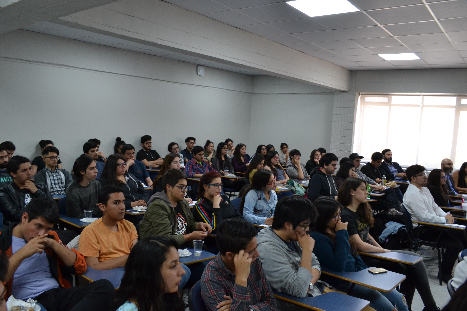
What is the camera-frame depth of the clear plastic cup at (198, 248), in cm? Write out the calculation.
Edge pixels: (198, 239), (198, 256)
True span across the line of sight ≈ 11.7 cm
Span in pixels = 256 - 239 = 17 px
Focal length ≈ 340 px
Distance = focal length · true span / span in pixels = 340 · 11.7 / 17 = 234.0 cm
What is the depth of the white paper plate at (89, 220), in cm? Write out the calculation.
Edge pixels: (79, 220), (97, 219)
True span across the line of sight ≈ 16.1 cm
Span in pixels = √((97 - 79)² + (220 - 219)²) = 18 px
Distance = focal length · true span / span in pixels = 340 · 16.1 / 18 = 304.1 cm
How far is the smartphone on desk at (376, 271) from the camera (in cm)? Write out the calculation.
Edge pixels: (369, 272), (386, 269)
True span across the line of sight ≈ 11.4 cm
Span in pixels = √((386 - 369)² + (272 - 269)²) = 17 px
Distance = focal length · true span / span in pixels = 340 · 11.4 / 17 = 228.0 cm
